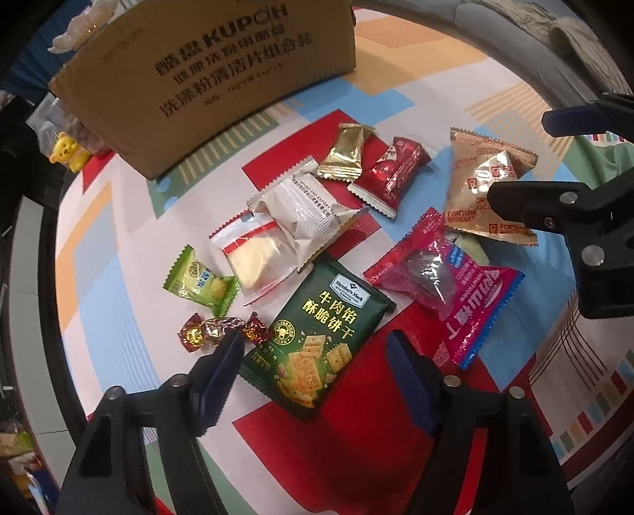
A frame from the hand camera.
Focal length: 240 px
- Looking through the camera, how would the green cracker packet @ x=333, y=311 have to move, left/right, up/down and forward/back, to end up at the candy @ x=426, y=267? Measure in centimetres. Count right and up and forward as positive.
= (4.3, 2.3, -1.6)
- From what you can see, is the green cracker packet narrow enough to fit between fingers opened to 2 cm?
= no
